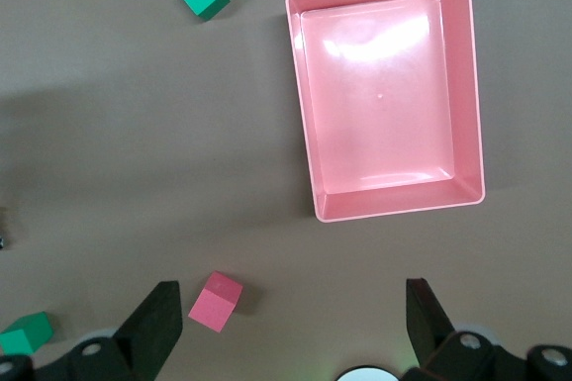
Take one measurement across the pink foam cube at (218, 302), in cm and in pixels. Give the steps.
Real span ≈ 6.0 cm
Edges: (200, 292), (232, 310)
Apparent span = √((232 - 200)² + (310 - 292)²) = 37 px
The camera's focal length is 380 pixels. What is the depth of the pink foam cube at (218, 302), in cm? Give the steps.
Depth = focal length × real span / apparent span = 380 × 6.0 / 37 = 61.6 cm
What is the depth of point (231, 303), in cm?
62.7
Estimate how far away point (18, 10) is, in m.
0.605
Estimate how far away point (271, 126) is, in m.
0.630
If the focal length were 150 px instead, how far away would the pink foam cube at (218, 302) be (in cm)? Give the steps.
Depth = focal length × real span / apparent span = 150 × 6.0 / 37 = 24.3 cm
